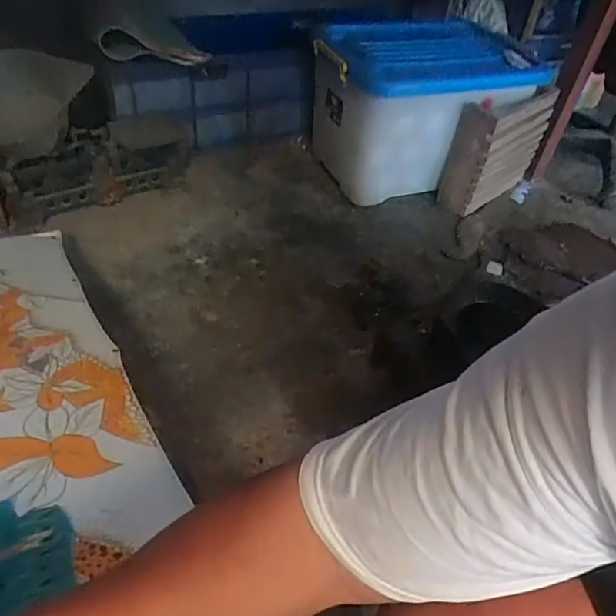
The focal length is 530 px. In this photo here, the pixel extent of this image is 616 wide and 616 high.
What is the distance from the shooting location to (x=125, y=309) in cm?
109.5

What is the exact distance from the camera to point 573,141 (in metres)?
1.536

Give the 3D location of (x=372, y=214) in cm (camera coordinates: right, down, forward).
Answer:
(17.1, -24.9, 141.2)

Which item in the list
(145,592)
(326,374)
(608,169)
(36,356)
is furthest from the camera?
(608,169)

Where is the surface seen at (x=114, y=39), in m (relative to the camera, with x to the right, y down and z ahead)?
(-0.445, -0.617, 1.220)

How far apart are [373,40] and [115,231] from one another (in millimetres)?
798

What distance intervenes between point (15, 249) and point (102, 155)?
0.439 m

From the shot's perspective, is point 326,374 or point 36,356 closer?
point 36,356

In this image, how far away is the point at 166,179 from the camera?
1368 millimetres

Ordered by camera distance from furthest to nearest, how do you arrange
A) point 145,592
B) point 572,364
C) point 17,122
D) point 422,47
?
point 422,47 → point 17,122 → point 145,592 → point 572,364

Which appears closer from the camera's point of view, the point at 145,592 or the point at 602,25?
the point at 145,592

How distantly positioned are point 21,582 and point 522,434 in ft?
1.571

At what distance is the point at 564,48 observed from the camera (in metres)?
1.458

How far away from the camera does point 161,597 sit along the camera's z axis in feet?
1.088

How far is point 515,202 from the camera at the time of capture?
58.55 inches

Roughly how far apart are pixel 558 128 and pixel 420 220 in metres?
0.481

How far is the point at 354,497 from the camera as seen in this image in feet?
0.965

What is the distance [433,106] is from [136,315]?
824 mm

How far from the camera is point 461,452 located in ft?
0.814

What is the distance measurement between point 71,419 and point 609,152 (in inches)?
61.93

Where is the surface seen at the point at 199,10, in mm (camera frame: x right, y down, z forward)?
(-335, -923, 1646)

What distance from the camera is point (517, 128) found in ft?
4.375
